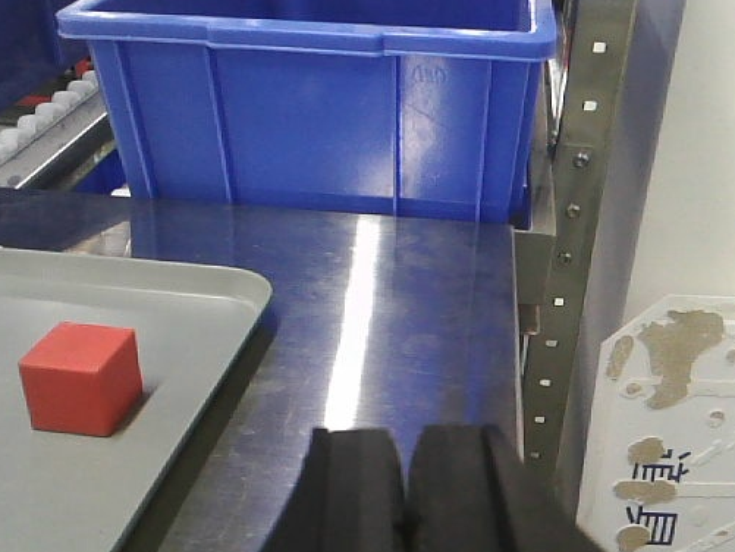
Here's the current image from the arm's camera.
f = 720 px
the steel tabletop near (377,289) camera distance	428 millimetres
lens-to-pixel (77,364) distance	297 millimetres
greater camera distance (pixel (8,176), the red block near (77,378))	Pixel (8,176)
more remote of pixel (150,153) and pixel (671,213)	Pixel (671,213)
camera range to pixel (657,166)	693 millimetres
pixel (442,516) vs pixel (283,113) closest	Pixel (442,516)
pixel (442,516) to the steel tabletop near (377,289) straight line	338 millimetres
